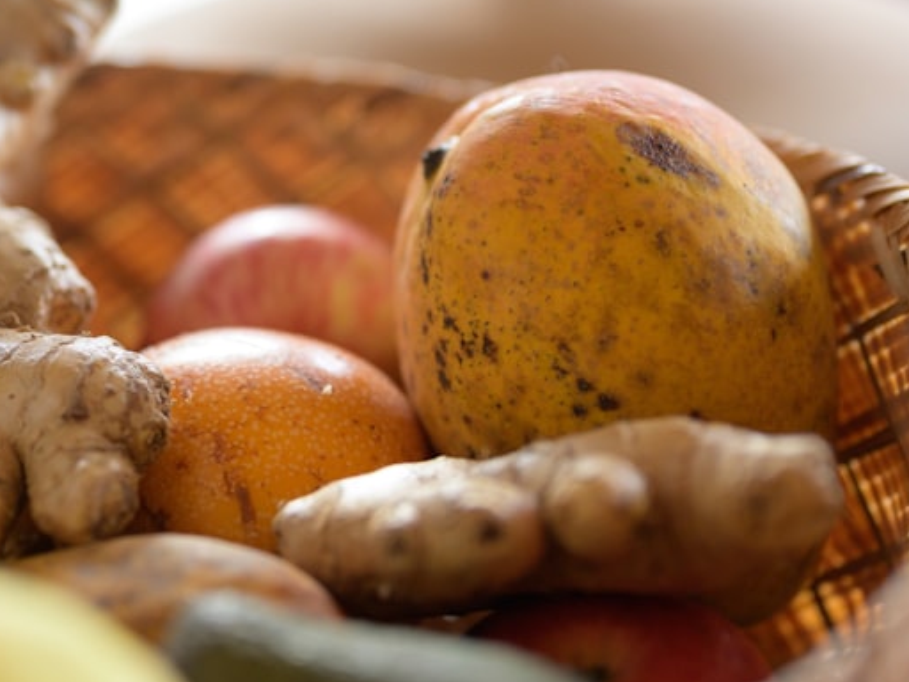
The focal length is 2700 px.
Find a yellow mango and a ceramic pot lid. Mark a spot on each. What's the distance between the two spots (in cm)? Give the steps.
Yellow mango: pixel (606, 269), depth: about 50.3 cm
Ceramic pot lid: pixel (686, 31), depth: about 81.3 cm
Gap across the image: about 9.2 cm
Depth gap = 81.3 - 50.3 = 31.0 cm
Distance = sqrt(gap across the image^2 + depth gap^2) = sqrt(9.2^2 + 31.0^2) = 32.3 cm
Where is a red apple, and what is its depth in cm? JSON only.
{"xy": [636, 649], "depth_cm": 46.0}
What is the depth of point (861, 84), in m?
0.807
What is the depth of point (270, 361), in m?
0.533
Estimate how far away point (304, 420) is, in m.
0.519
